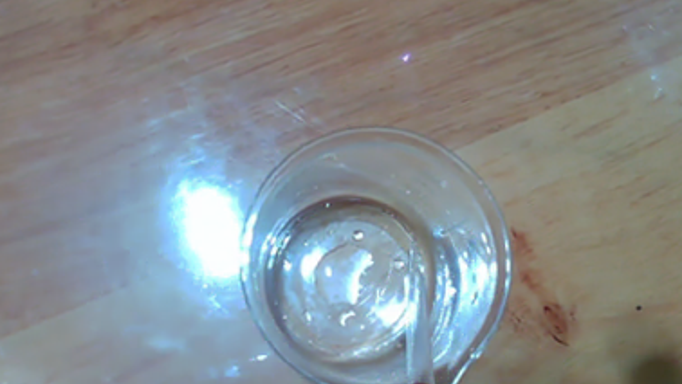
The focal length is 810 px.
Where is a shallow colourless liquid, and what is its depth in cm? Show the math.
Location: (359, 267)
Endpoints: (265, 267), (458, 298)
Apparent size = sqrt((458 - 265)**2 + (298 - 267)**2) = 195 px
Real size ~ 7.9 cm
Depth = focal length * real size / apparent size = 810 * 7.9 / 195 = 32.8 cm
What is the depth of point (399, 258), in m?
0.338
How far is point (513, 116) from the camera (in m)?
0.347
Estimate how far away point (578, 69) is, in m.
0.350
